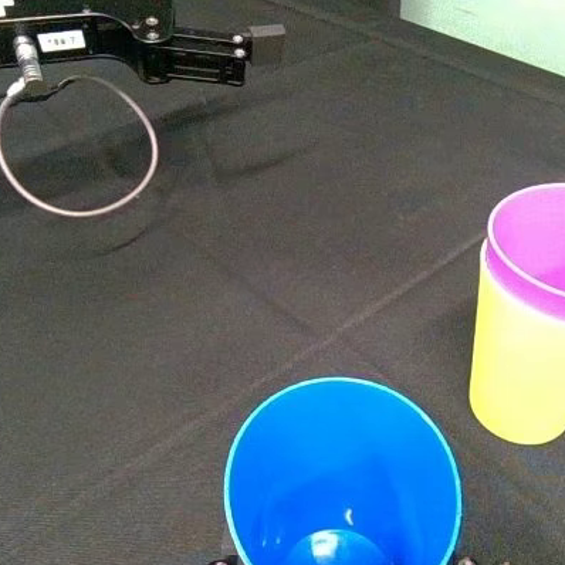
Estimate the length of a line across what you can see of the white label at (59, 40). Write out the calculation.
Actual span ≈ 2.1 cm
Opposite edges: (41, 43), (84, 38)
Span in pixels = √((84 - 41)² + (43 - 38)²) = 43 px
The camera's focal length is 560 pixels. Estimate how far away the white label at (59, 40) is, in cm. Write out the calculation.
Depth = focal length · actual span / span in pixels = 560 · 2.1 / 43 = 27.3 cm
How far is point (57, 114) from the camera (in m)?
0.458
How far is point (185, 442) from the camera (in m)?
0.247
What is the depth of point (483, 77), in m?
0.475
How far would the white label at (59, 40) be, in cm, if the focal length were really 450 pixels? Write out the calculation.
Depth = focal length · actual span / span in pixels = 450 · 2.1 / 43 = 22.0 cm
